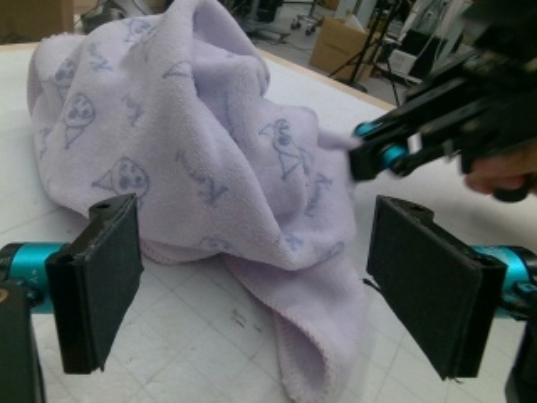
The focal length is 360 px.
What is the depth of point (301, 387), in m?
0.145
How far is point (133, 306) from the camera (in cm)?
15.9
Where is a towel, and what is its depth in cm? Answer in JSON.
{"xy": [200, 151], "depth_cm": 14.5}
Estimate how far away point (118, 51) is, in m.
0.191
